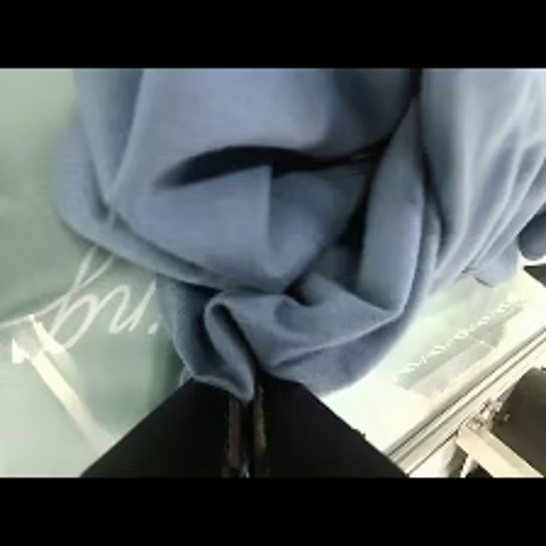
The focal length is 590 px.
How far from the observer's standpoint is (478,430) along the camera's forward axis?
0.47 metres

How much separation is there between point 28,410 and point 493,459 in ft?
1.27

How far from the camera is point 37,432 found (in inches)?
6.67

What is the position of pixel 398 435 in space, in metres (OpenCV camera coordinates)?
(0.095, 0.101, 0.386)

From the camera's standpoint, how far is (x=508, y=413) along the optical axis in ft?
1.66

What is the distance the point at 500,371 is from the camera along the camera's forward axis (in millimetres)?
476

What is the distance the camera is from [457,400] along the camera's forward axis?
44.3 centimetres

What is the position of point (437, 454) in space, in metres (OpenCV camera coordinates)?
(0.144, 0.136, 0.462)

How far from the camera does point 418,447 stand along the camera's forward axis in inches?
16.63

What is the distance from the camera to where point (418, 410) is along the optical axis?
1.284 feet

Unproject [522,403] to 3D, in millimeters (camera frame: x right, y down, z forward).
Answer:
(228, 103, 498)

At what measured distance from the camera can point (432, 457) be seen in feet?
1.49

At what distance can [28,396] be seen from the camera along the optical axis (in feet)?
0.53
